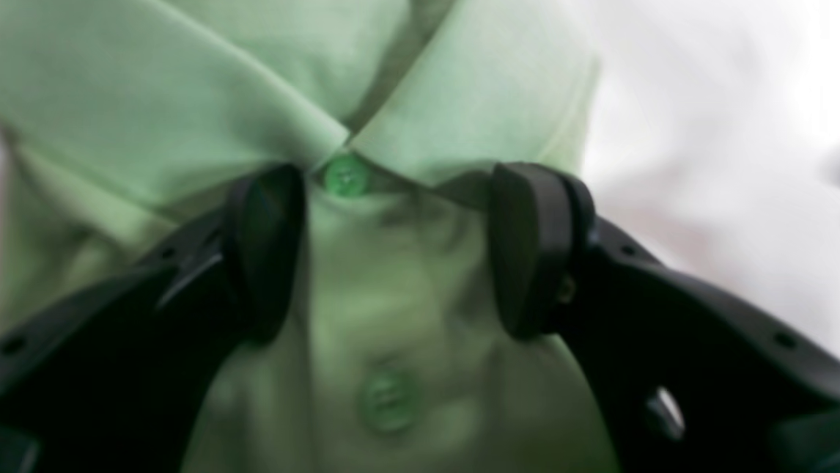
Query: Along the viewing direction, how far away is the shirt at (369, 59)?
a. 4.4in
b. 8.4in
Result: a
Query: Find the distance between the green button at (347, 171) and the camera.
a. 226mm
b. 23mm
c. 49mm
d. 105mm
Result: d
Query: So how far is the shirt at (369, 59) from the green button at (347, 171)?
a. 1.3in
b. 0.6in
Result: a
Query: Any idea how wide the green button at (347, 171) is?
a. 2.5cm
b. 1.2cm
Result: b
